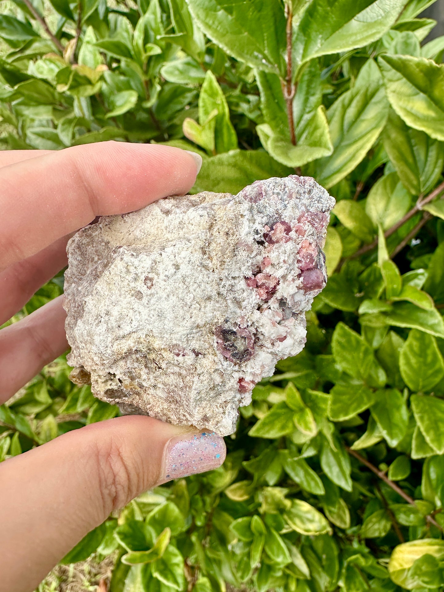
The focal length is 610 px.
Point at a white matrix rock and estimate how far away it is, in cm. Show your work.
Location: (196, 298)
Endpoints: (73, 379), (334, 201)
Size in the image = sqrt((334 - 73)^2 + (379 - 201)^2) = 316 px
Physical size ≈ 7.9 cm
Distance from the camera = focal length * physical size / size in the image = 610 * 7.9 / 316 = 15.2 cm
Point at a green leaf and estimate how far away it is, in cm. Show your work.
Location: (353, 125)
Endpoints: (327, 188), (377, 67)
Size in the image = sqrt((377 - 327)^2 + (188 - 67)^2) = 131 px
Physical size ≈ 4.2 cm
Distance from the camera = focal length * physical size / size in the image = 610 * 4.2 / 131 = 19.6 cm
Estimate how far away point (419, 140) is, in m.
0.206
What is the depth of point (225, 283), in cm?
14.9
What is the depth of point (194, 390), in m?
0.153
